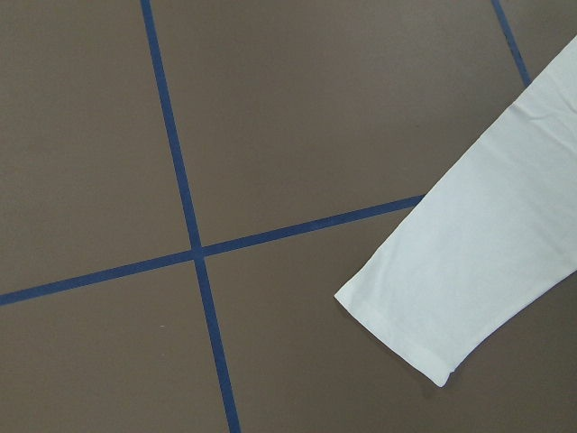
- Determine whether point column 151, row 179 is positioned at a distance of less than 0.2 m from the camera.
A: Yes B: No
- B
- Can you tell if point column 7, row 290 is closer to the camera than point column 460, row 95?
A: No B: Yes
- B
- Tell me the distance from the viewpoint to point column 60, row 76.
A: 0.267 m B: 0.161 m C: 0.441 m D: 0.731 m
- C
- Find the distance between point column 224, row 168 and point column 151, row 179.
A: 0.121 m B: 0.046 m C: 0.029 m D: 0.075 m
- D
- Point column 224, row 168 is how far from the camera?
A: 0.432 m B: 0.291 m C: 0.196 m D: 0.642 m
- A
